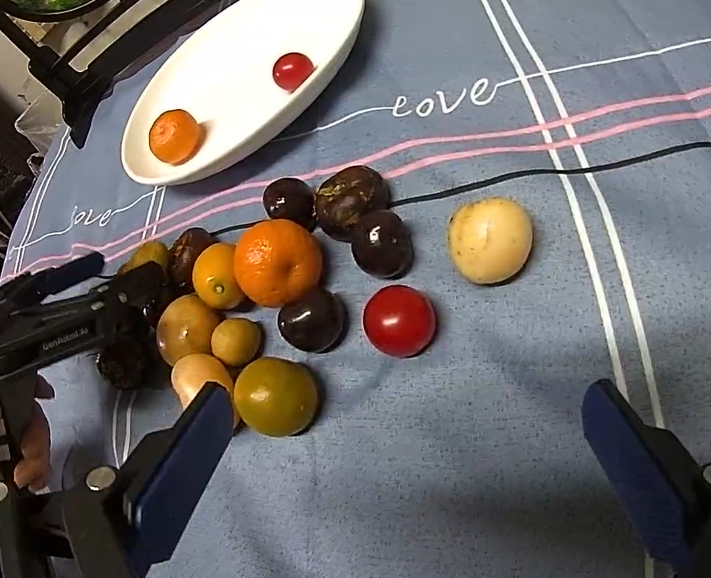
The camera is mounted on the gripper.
**Question:** The point at (276, 93) or the point at (448, 4), which one's closer?
1) the point at (448, 4)
2) the point at (276, 93)
**Answer:** 1)

**Question:** Check: the point at (304, 476) nearer than 300 mm to camera?
1) No
2) Yes
**Answer:** 2)

**Question:** What's the depth of the point at (640, 177) in this frame?
1) 169 mm
2) 82 mm
3) 40 mm
**Answer:** 1)

**Question:** The point at (446, 116) from the point at (304, 476), distance?
1) 875 mm
2) 212 mm
3) 340 mm
4) 546 mm
**Answer:** 2)

**Question:** Check whether the distance from the camera to the point at (505, 163) is below 100 mm.
1) No
2) Yes
**Answer:** 1)

